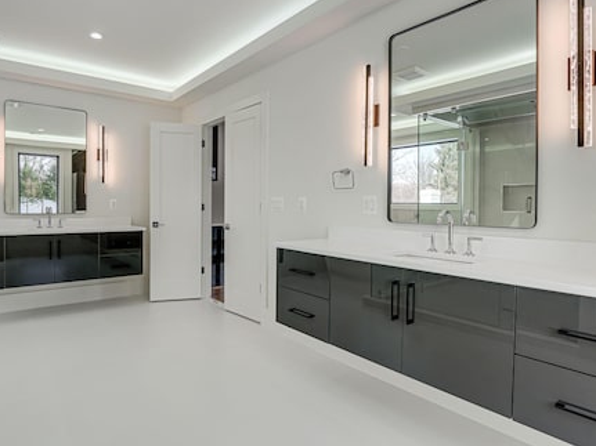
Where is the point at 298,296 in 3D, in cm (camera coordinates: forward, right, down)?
(255, -1, 47)

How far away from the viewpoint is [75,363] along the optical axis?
2740 millimetres

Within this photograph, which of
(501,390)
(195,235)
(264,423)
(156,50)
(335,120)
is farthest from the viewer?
(195,235)

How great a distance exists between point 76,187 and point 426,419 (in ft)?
13.8

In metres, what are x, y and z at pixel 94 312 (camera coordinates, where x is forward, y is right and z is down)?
(4.04, -2.21, 0.97)

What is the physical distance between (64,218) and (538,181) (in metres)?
4.50

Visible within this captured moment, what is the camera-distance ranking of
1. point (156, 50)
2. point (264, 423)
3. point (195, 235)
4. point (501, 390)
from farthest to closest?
1. point (195, 235)
2. point (156, 50)
3. point (264, 423)
4. point (501, 390)

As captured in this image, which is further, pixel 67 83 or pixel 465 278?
pixel 67 83

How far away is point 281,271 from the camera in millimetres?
2690

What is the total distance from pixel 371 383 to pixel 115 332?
2.29m

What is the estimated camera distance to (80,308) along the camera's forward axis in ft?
13.7

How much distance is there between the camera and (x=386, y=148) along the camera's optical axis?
272cm

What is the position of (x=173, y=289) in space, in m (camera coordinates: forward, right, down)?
(4.62, -1.52, 0.80)

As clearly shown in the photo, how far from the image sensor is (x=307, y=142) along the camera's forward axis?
332 centimetres

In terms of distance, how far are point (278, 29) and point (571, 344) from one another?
2.80 m

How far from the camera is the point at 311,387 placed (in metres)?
2.58

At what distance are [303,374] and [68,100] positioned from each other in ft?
13.2

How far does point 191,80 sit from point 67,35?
1.33 meters

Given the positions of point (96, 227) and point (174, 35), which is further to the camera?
point (96, 227)

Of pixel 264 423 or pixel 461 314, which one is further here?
pixel 264 423

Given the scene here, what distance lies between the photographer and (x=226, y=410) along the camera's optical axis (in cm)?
222

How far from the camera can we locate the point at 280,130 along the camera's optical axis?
3.60 m

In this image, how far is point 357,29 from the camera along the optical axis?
9.41 feet
